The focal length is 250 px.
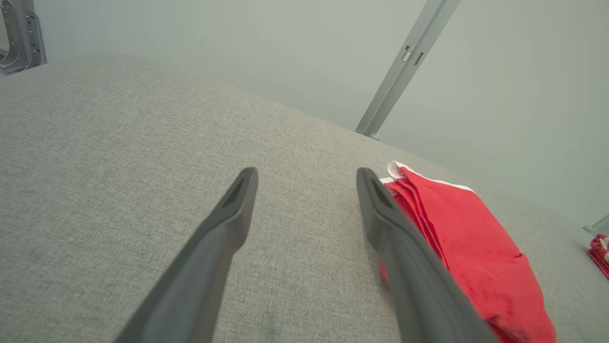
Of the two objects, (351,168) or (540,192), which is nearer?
(351,168)

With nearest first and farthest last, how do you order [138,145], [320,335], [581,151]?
[320,335] → [138,145] → [581,151]

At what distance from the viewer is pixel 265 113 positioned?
341 millimetres

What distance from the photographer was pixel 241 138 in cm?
27.3

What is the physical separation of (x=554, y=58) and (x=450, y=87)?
9.21 inches

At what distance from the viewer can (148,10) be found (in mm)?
531

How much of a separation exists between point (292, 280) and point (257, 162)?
12.1cm

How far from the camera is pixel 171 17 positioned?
539mm

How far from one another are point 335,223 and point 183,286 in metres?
0.18

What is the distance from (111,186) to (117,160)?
0.03m

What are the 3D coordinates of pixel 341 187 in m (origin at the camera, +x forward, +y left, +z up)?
(0.271, -0.040, -0.017)

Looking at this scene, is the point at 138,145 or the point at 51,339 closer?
the point at 51,339

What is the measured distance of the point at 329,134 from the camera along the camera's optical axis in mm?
362

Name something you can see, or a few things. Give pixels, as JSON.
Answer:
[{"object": "garment", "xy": [472, 240]}]

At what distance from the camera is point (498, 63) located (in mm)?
576

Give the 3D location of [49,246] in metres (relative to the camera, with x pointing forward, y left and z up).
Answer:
(0.136, 0.148, -0.044)

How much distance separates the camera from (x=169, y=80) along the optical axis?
31.4cm

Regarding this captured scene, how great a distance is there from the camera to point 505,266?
0.20 metres
